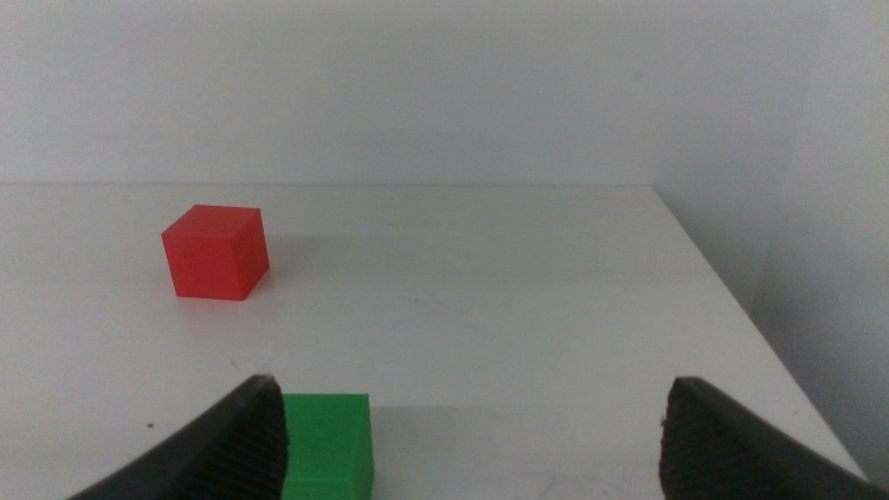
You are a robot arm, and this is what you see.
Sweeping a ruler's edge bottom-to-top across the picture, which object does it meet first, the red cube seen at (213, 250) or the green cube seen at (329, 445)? the green cube
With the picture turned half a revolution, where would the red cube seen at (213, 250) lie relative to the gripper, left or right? right
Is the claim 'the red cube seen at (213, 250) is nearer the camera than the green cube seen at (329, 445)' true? no
